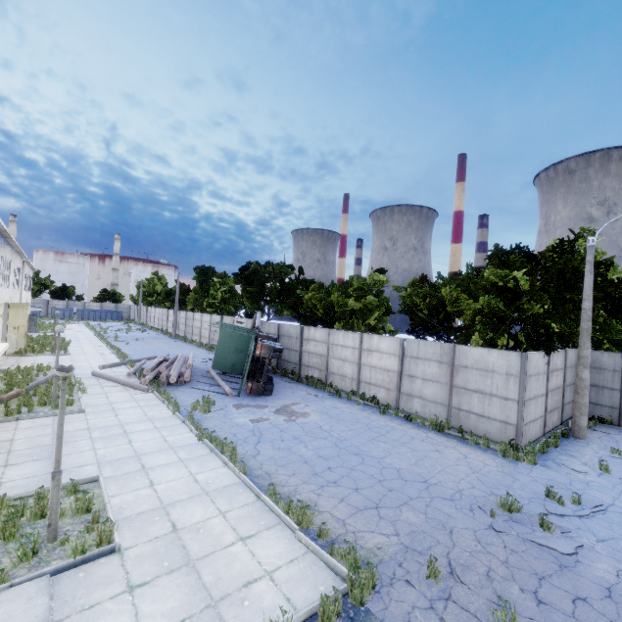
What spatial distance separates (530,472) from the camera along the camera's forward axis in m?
10.2

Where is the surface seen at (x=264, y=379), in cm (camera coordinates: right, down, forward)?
(-252, 380, 1719)

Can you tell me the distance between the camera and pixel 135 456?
31.2 feet

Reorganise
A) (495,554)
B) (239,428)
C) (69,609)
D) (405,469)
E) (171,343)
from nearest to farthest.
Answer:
(69,609)
(495,554)
(405,469)
(239,428)
(171,343)

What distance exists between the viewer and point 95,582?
5219 millimetres

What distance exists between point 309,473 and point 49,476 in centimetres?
685

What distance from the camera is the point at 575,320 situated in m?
16.7

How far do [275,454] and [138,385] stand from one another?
10.0 metres

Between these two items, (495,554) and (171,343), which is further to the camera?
(171,343)

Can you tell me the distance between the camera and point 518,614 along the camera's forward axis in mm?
4746

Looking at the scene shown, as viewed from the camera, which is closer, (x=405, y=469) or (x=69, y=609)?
(x=69, y=609)

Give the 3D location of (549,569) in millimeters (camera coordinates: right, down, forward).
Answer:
(4694, 5111, 6169)

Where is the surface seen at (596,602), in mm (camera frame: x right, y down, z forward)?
(4996, 5126, 5480)

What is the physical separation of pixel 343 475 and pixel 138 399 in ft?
36.0

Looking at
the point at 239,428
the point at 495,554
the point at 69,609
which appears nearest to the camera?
the point at 69,609

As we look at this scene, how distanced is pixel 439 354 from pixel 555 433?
18.3 feet

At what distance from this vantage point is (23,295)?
34.1 metres

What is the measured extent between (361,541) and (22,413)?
13647 millimetres

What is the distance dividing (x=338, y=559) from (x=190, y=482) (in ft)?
14.5

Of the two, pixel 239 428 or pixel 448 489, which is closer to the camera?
pixel 448 489

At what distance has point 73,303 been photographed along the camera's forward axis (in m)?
66.2

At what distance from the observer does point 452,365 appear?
47.3 ft

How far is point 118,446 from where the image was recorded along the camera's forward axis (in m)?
10.1
